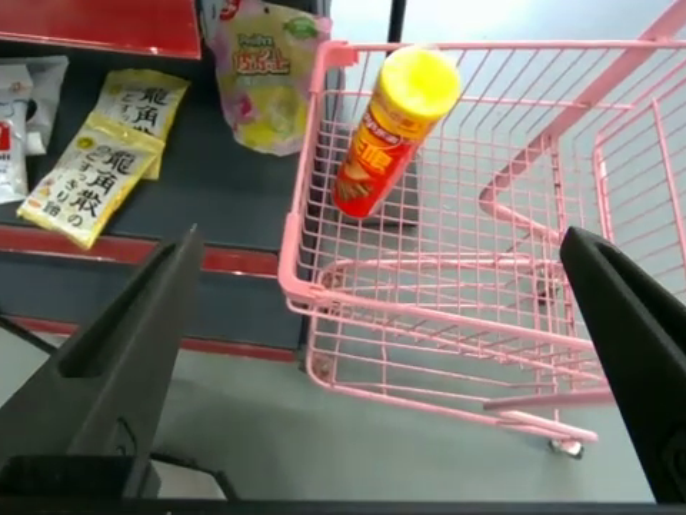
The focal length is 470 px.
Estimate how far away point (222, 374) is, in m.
1.081
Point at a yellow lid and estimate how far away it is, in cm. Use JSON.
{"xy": [420, 77], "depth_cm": 39.1}
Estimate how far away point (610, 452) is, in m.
1.046
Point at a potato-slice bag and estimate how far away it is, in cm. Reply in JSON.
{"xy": [109, 156], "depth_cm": 68.4}
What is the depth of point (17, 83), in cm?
69.4
